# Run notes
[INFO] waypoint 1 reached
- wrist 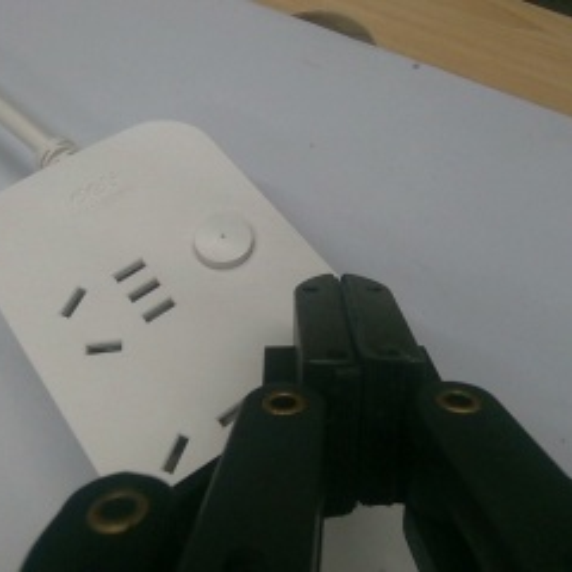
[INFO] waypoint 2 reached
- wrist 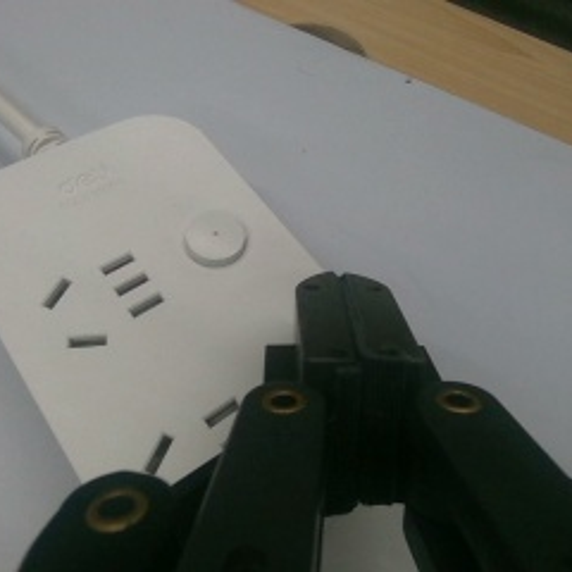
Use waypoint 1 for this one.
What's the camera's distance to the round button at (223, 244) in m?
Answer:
0.123m
